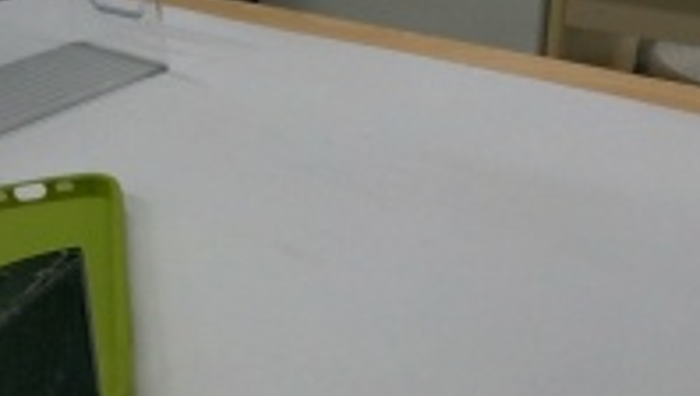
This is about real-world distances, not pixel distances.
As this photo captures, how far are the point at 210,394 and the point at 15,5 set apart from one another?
0.831ft

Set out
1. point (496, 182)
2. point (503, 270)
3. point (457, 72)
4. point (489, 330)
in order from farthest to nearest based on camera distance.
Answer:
point (457, 72) → point (496, 182) → point (503, 270) → point (489, 330)

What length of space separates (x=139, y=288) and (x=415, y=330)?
4.05 inches

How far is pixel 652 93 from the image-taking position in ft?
1.596

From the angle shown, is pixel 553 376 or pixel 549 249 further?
pixel 549 249

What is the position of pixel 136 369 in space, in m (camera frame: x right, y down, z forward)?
(-0.068, 0.055, 0.243)

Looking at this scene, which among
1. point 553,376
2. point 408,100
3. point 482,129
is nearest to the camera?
point 553,376

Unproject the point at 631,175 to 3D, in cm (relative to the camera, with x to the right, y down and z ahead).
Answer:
(12.8, -1.0, 34.6)

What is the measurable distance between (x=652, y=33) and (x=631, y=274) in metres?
1.320

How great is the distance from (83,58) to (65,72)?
1.4cm

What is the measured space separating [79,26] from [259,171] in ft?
0.481

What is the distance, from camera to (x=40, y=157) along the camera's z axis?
38.3 cm

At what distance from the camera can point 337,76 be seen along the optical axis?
46.8 centimetres

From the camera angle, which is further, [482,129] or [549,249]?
[482,129]

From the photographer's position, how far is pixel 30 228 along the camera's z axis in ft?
1.043

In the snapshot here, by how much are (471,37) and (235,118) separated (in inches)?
51.61

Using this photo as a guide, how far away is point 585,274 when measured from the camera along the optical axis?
28.2 centimetres

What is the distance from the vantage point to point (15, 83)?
403 mm

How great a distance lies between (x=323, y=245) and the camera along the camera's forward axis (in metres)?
0.304

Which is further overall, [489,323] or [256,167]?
[256,167]

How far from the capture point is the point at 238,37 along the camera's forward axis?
54.3 cm

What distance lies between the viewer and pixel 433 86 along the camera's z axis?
448 millimetres

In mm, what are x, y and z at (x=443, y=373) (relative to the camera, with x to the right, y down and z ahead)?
(30, 55, 237)
